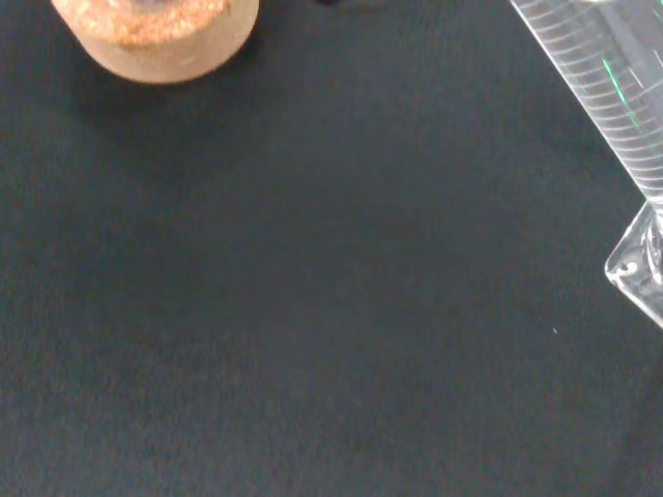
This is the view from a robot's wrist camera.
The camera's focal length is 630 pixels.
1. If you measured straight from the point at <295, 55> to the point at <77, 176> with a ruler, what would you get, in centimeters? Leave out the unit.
10.1
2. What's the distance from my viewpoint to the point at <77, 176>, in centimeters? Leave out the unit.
25.2
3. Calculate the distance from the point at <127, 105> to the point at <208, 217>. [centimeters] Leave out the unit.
5.9
